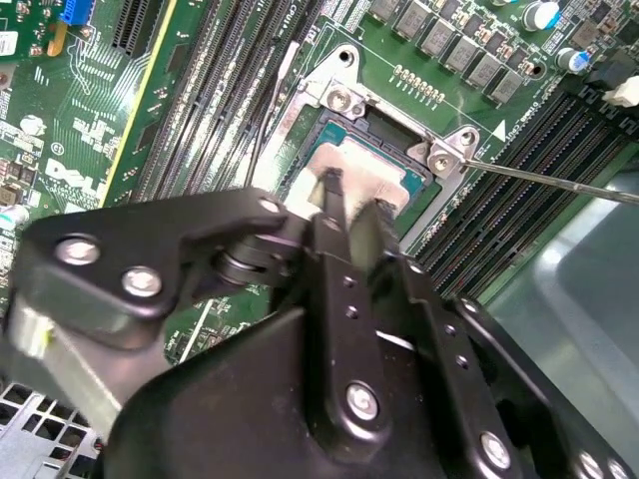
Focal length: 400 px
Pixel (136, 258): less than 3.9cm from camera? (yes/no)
no
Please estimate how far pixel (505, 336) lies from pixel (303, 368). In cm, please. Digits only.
6.7
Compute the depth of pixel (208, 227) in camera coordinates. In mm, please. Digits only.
90
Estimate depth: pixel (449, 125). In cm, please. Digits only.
15.1
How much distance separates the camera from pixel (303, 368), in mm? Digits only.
71
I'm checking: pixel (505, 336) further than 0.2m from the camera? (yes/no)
no
